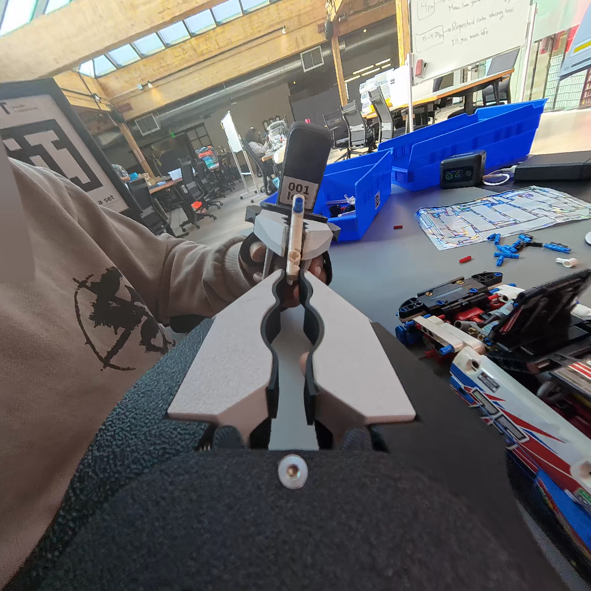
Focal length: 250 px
- pixel [122, 356] distance from viewpoint: 26 centimetres
- farther-by pixel [538, 278] vs pixel [303, 286]: 14 centimetres
- camera-to-pixel [570, 562] distance: 12 centimetres
